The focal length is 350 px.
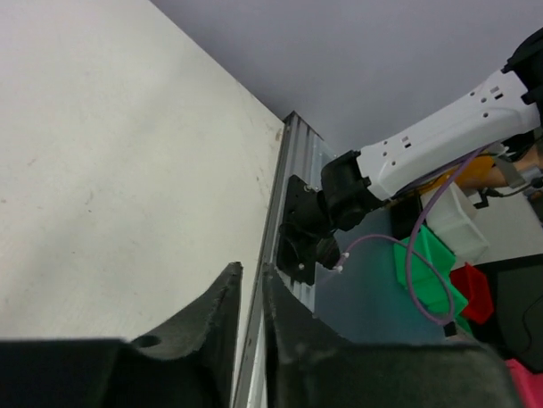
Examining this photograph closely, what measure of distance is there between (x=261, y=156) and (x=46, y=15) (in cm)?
34.3

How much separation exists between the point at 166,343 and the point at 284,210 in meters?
0.490

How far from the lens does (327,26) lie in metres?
0.627

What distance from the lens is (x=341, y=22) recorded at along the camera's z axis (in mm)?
620

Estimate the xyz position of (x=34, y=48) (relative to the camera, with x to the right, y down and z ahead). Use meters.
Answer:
(-0.261, -0.171, 0.382)

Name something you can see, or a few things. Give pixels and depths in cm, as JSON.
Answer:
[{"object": "rail", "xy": [282, 197], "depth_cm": 57.2}]

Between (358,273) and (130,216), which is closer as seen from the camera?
(130,216)

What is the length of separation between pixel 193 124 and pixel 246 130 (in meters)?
0.118

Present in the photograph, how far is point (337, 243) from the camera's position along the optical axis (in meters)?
0.626

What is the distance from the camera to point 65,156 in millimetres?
348

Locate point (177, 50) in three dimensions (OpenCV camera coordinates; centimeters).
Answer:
(-15.4, -25.3, 57.4)

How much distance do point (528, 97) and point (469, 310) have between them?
1098mm

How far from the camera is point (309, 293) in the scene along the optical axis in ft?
1.666

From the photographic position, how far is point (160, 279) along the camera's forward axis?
358 millimetres

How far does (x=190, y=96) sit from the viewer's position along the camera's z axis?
1.768ft

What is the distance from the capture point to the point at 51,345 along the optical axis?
0.034 meters

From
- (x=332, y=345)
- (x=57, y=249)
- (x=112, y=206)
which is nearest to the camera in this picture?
(x=332, y=345)

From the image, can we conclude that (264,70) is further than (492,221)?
No
